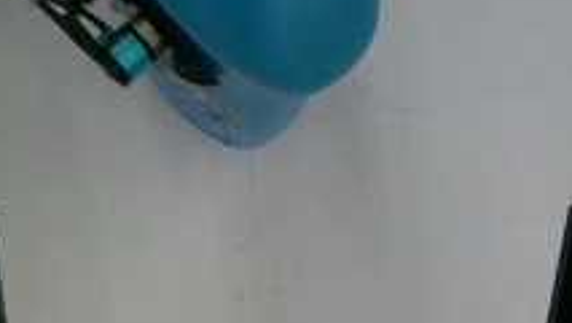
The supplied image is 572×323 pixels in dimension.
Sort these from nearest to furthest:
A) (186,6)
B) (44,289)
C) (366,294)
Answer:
(186,6)
(44,289)
(366,294)

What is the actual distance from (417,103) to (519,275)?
0.108 meters

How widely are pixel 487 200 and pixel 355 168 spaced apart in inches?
2.92

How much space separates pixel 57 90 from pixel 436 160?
205 mm

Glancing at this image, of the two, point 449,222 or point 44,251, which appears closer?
point 44,251

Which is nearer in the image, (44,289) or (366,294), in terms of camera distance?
(44,289)

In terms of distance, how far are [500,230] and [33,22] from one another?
0.894ft

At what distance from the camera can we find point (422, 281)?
320mm

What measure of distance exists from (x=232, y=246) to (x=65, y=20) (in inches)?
6.48

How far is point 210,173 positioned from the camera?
1.002 feet

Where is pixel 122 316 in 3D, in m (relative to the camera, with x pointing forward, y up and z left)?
(0.290, -0.080, 0.085)

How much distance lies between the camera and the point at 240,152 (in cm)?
30.9

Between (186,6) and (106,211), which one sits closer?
(186,6)

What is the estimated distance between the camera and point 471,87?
1.098 ft

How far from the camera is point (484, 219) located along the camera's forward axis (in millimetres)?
329

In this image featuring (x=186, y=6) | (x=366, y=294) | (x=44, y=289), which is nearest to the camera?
(x=186, y=6)

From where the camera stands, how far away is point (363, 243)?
0.316 metres

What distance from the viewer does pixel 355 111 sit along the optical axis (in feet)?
1.057

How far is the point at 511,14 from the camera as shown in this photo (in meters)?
0.342

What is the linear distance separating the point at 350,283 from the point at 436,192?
6.8 centimetres

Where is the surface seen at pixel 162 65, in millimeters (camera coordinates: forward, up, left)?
(180, 30, 39)

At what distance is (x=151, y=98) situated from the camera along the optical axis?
0.993 feet

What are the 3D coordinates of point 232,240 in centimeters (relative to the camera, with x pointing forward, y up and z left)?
(30.4, -4.2, 2.9)
